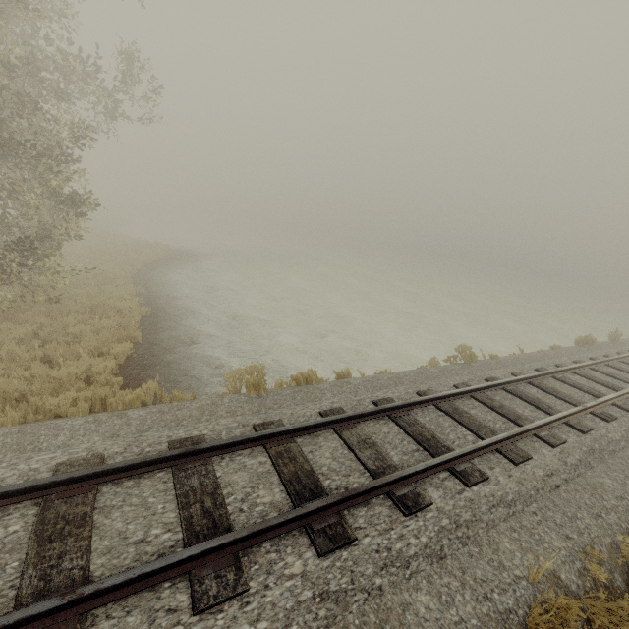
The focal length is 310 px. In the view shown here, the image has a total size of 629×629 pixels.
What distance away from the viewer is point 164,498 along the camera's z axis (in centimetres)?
413

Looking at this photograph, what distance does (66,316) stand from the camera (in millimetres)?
10266

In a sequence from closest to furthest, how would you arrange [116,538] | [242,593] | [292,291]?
[242,593]
[116,538]
[292,291]

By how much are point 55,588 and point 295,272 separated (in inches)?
947

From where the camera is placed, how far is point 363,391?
25.7 ft

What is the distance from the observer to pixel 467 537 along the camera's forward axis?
4.40 meters

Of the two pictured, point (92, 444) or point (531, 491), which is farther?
point (531, 491)

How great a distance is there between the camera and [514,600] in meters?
3.73

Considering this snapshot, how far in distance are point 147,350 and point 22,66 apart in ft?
29.4

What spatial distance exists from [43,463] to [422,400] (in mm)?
6779

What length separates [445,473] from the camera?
536 centimetres

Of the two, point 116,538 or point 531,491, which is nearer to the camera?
point 116,538

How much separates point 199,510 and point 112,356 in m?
5.82

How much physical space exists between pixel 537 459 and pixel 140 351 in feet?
33.2

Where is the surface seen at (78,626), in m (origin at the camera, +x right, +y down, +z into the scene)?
(-2.09, 2.76, 2.78)

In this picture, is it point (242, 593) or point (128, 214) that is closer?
point (242, 593)

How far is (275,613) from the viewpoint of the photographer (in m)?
3.15

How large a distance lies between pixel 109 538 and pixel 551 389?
1078 centimetres

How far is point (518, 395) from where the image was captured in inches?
333

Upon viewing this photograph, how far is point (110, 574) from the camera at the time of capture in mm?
3238

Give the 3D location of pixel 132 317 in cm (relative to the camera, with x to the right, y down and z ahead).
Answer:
(-621, 12, 1072)

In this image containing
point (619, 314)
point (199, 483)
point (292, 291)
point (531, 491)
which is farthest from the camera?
point (619, 314)
